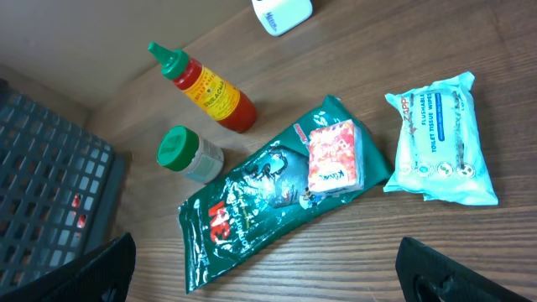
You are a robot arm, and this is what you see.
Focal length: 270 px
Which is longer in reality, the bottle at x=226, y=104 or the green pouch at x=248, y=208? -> The green pouch.
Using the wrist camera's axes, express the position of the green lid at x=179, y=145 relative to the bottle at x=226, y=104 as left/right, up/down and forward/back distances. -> 6.5 cm to the left, then 5.9 cm down, then 1.0 cm back.
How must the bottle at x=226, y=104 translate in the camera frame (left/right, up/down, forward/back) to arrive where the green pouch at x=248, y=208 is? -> 3.4 cm to the right, then 14.1 cm down, then 3.9 cm back.
